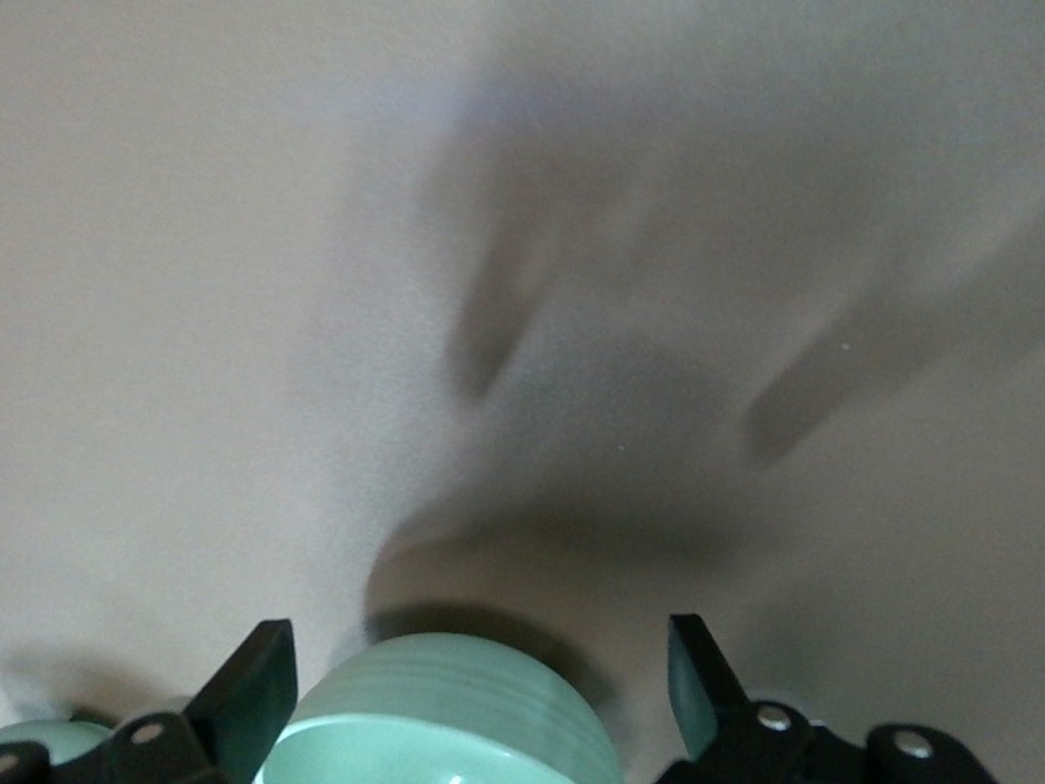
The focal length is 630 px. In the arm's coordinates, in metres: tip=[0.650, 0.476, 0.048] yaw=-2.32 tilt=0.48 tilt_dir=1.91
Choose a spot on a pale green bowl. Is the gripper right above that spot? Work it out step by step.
Pale green bowl: at (449, 719)
Spot straight below the gripper: (523, 512)
Error right in the picture ≈ -0.007 m
Error up in the picture ≈ -0.025 m
Picture right, in the arm's axes = (cos(yaw), sin(yaw)) = (cos(-2.32), sin(-2.32)) = (-0.681, -0.732)
Picture up, in the arm's axes = (-sin(yaw), cos(yaw)) = (0.732, -0.681)
Move = error right · picture right + error up · picture up = -0.007 · (-0.681, -0.732) + (-0.025) · (0.732, -0.681) = (-0.014, 0.022) m
Target = tip + move = (0.650, 0.476) + (-0.014, 0.022) = (0.636, 0.498) m
Distance to move = √((-0.014)² + 0.022²) = 0.026 m
Lined up (within 0.02 m)? 0.026 ≥ 0.02, so no
